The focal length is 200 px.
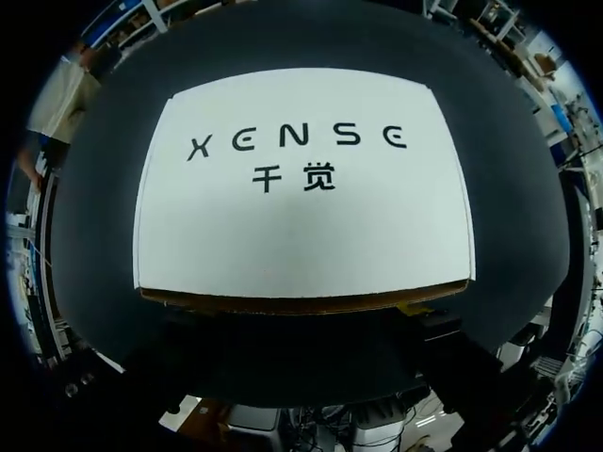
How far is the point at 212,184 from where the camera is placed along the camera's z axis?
0.084m

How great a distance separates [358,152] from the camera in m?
0.087

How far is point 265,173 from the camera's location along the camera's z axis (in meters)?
0.085

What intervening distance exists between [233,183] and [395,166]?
7.7cm

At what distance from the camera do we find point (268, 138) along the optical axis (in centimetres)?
8.7

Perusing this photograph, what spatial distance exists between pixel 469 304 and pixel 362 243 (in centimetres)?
13.9

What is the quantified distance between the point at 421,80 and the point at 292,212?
23.4cm

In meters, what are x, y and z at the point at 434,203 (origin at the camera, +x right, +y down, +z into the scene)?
(0.062, -0.014, 0.084)

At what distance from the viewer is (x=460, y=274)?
3.25 inches

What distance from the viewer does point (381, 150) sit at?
0.088 m

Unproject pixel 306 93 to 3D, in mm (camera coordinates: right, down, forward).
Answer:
(-2, -78, 92)

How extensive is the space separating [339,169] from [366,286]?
0.052 metres

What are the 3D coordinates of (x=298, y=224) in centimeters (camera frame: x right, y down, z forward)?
(-0.5, -0.3, 8.2)

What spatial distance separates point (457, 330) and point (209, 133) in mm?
154

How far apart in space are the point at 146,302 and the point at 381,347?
0.194 m

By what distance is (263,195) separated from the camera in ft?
0.273

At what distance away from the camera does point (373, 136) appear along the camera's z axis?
0.292 feet

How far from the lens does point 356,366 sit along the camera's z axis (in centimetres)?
11.8
